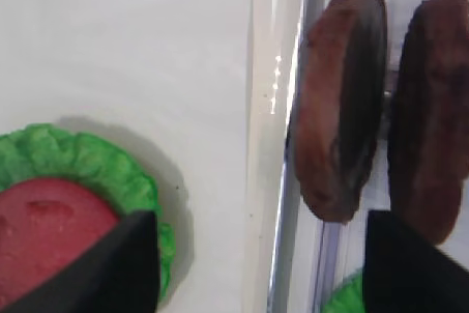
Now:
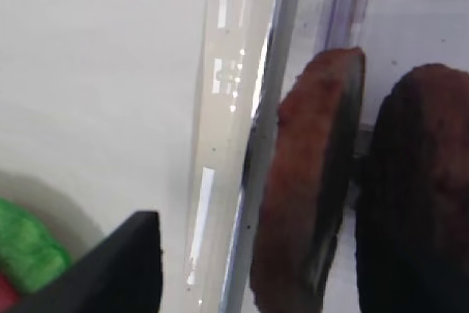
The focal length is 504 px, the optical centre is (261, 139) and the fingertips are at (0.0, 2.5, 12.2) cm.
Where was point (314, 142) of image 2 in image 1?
[335, 54]
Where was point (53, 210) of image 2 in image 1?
[139, 153]
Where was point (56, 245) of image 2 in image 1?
[144, 173]
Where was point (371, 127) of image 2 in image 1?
[397, 67]
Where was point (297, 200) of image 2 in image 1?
[324, 98]
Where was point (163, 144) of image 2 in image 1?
[224, 92]
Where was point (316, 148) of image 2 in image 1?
[336, 58]
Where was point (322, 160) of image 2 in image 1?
[342, 67]
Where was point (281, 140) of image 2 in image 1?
[311, 57]
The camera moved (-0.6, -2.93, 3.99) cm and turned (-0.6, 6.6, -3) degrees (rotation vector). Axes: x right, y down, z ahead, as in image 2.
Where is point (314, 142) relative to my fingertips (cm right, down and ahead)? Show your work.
Match in image 1: (335, 54)
Lens distortion: small
Without the rotation = (335, 54) rotated by (0.6, -6.6, 3) degrees = (281, 52)
Parallax in y = 52 - 142 = -90 px
Pixels from centre = 52 - 139 = -87 px
Depth = (focal length * move down - pixels from centre * move ahead) / parallax = (504 * (-2.93) - (-87) * 3.99) / (-90) = (-1476.72 - (-347.13)) / (-90) = -1129.59 / (-90) = 12.6 cm
Right of the camera = (x - centre x) * depth / focal length = (314 - 261) * 12.6 / 504 = 1.3 cm
Down from the camera = (y - centre y) * depth / focal length = (142 - 139) * 12.6 / 504 = 0.1 cm
Offset = (right, down, depth) - fingertips = (1.3, 0.1, 12.6) - (0.0, 2.5, 12.2) = (1.3, -2.4, 0.4) cm
Would the fingertips close on that exact spot? no
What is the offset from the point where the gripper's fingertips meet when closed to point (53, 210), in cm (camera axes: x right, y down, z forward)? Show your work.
Match in image 1: (139, 153)
Lens distortion: small
Without the rotation = (139, 153) rotated by (0.6, -6.6, 3) degrees = (75, 140)
Parallax in y = 140 - 210 = -70 px
Pixels from centre = 140 - 139 = 1 px
Depth = (focal length * move down - pixels from centre * move ahead) / parallax = (504 * (-2.93) - 1 * 3.99) / (-70) = (-1476.72 - 3.99) / (-70) = -1480.71 / (-70) = 21.2 cm
Right of the camera = (x - centre x) * depth / focal length = (53 - 261) * 21.2 / 504 = -8.7 cm
Down from the camera = (y - centre y) * depth / focal length = (210 - 139) * 21.2 / 504 = 3.0 cm
Offset = (right, down, depth) - fingertips = (-8.7, 3.0, 21.2) - (0.0, 2.5, 12.2) = (-8.7, 0.5, 9.0) cm
Would the fingertips close on that exact spot? no
